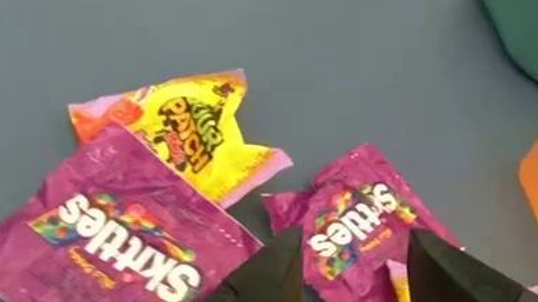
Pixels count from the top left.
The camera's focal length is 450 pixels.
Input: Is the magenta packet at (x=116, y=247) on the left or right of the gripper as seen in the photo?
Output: Easy: left.
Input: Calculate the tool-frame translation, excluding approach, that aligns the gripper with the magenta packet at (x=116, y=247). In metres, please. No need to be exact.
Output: It's 0.08 metres to the left and 0.03 metres down in the gripper's frame.
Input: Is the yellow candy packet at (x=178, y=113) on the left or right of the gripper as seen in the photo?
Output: Easy: left.
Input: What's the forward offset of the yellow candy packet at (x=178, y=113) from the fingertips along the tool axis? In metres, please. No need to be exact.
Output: Roughly 0.09 metres ahead of the tips.
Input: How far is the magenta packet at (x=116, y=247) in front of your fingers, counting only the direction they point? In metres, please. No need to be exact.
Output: Approx. 0.04 metres.
